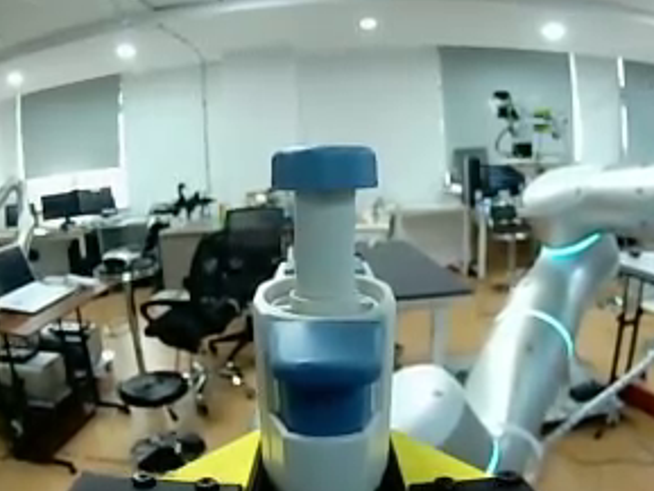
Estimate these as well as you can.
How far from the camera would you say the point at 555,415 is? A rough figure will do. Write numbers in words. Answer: One hundred ninety-eight centimetres.
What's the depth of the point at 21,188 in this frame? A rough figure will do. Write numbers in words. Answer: Two hundred ninety centimetres.
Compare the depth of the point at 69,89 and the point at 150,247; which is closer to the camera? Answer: The point at 150,247.
